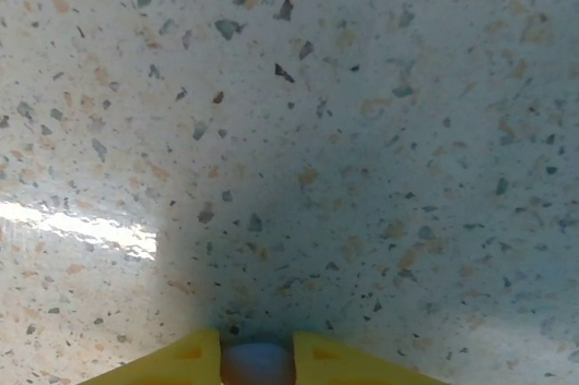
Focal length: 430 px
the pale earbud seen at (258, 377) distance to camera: 9 cm
